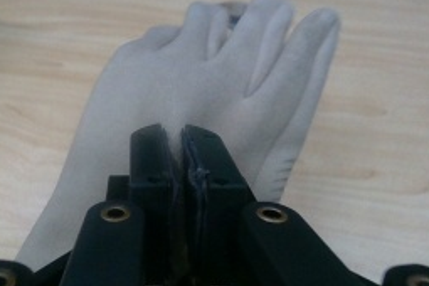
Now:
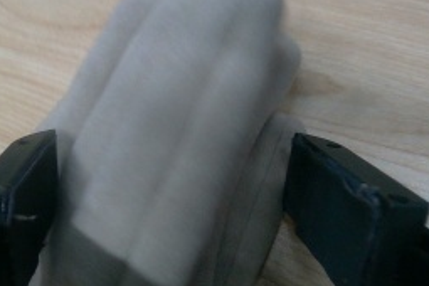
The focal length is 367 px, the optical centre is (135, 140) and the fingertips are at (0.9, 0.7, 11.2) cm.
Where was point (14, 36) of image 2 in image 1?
[51, 139]
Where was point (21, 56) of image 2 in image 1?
[61, 151]
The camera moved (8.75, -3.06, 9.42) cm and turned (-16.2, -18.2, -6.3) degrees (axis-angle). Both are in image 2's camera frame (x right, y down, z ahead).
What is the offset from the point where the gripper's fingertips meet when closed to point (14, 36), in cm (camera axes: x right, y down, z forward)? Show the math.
Same point in image 1: (51, 139)
Lens distortion: small
With the camera's turn undone = (51, 139) rotated by (16.2, 18.2, 6.3) degrees = (175, 30)
Parallax in x = 175 - 14 = 161 px
Pixels from centre = 175 - 135 = 40 px
Depth = (focal length × move right - pixels from centre × move ahead) / parallax = (367 × 8.75 - 40 × 9.42) / 161 = (3211.25 - 376.8) / 161 = 2834.45 / 161 = 17.6 cm
Right of the camera = (x - centre x) × depth / focal length = (14 - 135) × 17.6 / 367 = -5.8 cm
Down from the camera = (y - centre y) × depth / focal length = (36 - 140) × 17.6 / 367 = -5.0 cm
Offset = (right, down, depth) - fingertips = (-5.8, -5.0, 17.6) - (0.9, 0.7, 11.2) = (-6.7, -5.7, 6.4) cm
Between the fingers? no
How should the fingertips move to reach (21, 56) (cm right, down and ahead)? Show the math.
Same point in image 1: (61, 151)
Lens distortion: small
With the camera's turn undone = (61, 151) rotated by (16.2, 18.2, 6.3) degrees = (184, 43)
Parallax in x = 184 - 21 = 163 px
Pixels from centre = 184 - 135 = 49 px
Depth = (focal length × move right - pixels from centre × move ahead) / parallax = (367 × 8.75 - 49 × 9.42) / 163 = (3211.25 - 461.58) / 163 = 2749.67 / 163 = 16.9 cm
Right of the camera = (x - centre x) × depth / focal length = (21 - 135) × 16.9 / 367 = -5.2 cm
Down from the camera = (y - centre y) × depth / focal length = (56 - 140) × 16.9 / 367 = -3.9 cm
Offset = (right, down, depth) - fingertips = (-5.2, -3.9, 16.9) - (0.9, 0.7, 11.2) = (-6.1, -4.6, 5.7) cm
Between the fingers? no
